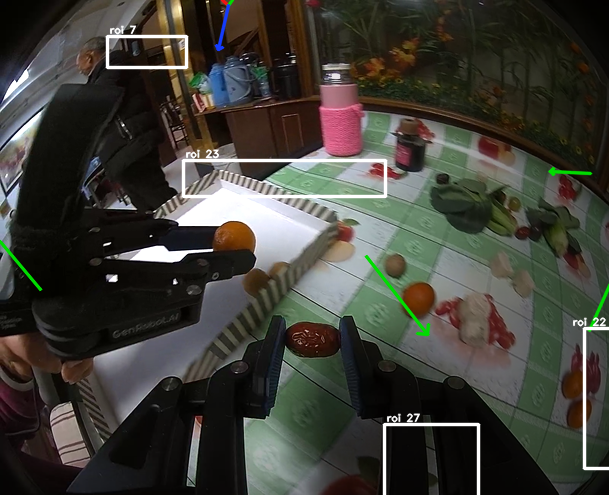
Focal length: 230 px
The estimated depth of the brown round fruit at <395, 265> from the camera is 8.4 inches.
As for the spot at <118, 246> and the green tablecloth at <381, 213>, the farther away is the green tablecloth at <381, 213>.
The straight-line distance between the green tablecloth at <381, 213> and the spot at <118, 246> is 11.2 inches.
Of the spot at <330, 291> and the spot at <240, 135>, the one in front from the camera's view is the spot at <330, 291>.
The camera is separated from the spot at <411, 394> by 2.4 inches.
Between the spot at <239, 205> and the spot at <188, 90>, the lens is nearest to the spot at <239, 205>.
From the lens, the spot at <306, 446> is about 5.1 inches away.
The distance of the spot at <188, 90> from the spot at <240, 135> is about 30.8 inches.
